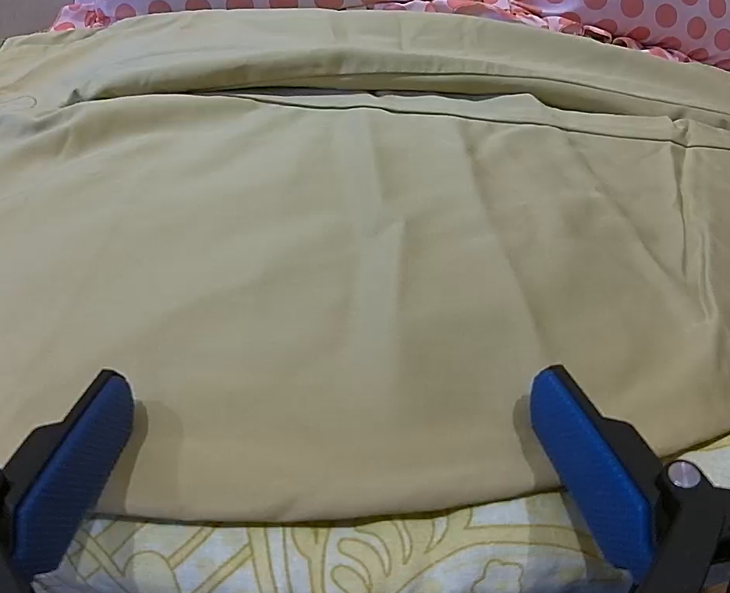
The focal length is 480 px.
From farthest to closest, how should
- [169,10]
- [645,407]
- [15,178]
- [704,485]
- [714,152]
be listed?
[169,10], [714,152], [15,178], [645,407], [704,485]

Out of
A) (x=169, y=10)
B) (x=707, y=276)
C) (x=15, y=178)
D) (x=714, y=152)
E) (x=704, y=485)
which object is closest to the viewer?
(x=704, y=485)

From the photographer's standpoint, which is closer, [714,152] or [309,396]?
[309,396]

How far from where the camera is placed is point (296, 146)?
195 millimetres

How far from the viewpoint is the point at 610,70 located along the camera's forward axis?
11.88 inches

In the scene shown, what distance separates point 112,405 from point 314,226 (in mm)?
88

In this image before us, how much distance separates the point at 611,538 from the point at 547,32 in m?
0.36

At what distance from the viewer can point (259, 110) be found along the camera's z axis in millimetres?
218

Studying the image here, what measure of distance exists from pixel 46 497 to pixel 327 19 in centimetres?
35.8

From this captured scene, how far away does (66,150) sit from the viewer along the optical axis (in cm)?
18.2

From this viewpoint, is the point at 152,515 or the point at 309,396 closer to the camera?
the point at 152,515

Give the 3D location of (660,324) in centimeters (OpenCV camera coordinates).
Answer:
(9.2, 1.1, 12.9)

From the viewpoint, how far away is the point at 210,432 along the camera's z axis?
0.10 meters

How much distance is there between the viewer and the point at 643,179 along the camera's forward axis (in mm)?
192

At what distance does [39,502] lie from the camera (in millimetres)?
63

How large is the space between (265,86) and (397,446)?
0.20 metres

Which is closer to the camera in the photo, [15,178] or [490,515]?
[490,515]

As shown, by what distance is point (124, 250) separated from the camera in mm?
144

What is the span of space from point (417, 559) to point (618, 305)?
0.316 ft

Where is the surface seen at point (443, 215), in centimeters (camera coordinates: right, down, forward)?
(2.7, -2.8, 16.3)

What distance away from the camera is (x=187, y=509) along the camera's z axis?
8.9 cm

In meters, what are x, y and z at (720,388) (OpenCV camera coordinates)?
(0.104, 0.030, 0.110)

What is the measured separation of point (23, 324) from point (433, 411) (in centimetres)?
12.0
